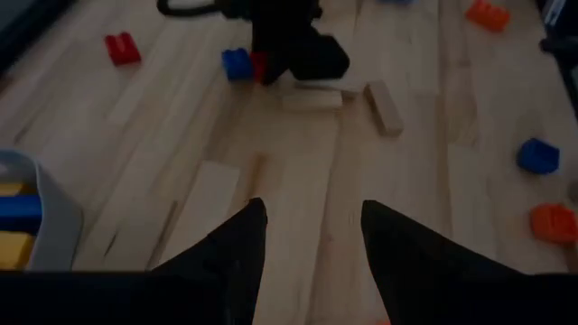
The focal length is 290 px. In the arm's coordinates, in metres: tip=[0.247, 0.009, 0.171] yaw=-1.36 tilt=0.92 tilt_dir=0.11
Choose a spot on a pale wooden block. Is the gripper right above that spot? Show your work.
Pale wooden block: at (386, 116)
Spot straight below the gripper: (276, 291)
Error right in the picture ≈ 0.126 m
Error up in the picture ≈ 0.196 m
Picture right, in the arm's axes = (cos(yaw), sin(yaw)) = (cos(-1.36), sin(-1.36)) = (0.209, -0.978)
Picture up, in the arm's axes = (-sin(yaw), cos(yaw)) = (0.978, 0.209)
Move = error right · picture right + error up · picture up = 0.126 · (0.209, -0.978) + 0.196 · (0.978, 0.209) = (0.218, -0.082) m
Goal = tip + move = (0.247, 0.009) + (0.218, -0.082) = (0.465, -0.073) m
Distance to move = √(0.218² + (-0.082)²) = 0.233 m
Lined up (within 0.02 m)? 0.233 ≥ 0.02, so no
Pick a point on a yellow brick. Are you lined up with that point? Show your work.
Yellow brick: at (16, 242)
Spot straight below the gripper: (276, 291)
Error right in the picture ≈ -0.185 m
Error up in the picture ≈ 0.017 m
Picture right, in the arm's axes = (cos(yaw), sin(yaw)) = (cos(-1.36), sin(-1.36)) = (0.209, -0.978)
Picture up, in the arm's axes = (-sin(yaw), cos(yaw)) = (0.978, 0.209)
Move = error right · picture right + error up · picture up = -0.185 · (0.209, -0.978) + 0.017 · (0.978, 0.209) = (-0.022, 0.184) m
Goal = tip + move = (0.247, 0.009) + (-0.022, 0.184) = (0.225, 0.193) m
Distance to move = √((-0.022)² + 0.184²) = 0.185 m
Lined up (within 0.02 m)? 0.185 ≥ 0.02, so no
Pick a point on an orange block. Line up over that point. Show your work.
Orange block: at (554, 228)
Spot straight below the gripper: (276, 291)
Error right in the picture ≈ 0.286 m
Error up in the picture ≈ 0.061 m
Picture right, in the arm's axes = (cos(yaw), sin(yaw)) = (cos(-1.36), sin(-1.36)) = (0.209, -0.978)
Picture up, in the arm's axes = (-sin(yaw), cos(yaw)) = (0.978, 0.209)
Move = error right · picture right + error up · picture up = 0.286 · (0.209, -0.978) + 0.061 · (0.978, 0.209) = (0.119, -0.267) m
Goal = tip + move = (0.247, 0.009) + (0.119, -0.267) = (0.366, -0.258) m
Distance to move = √(0.119² + (-0.267)²) = 0.292 m
Already lined up (within 0.02 m)? 0.292 ≥ 0.02, so no
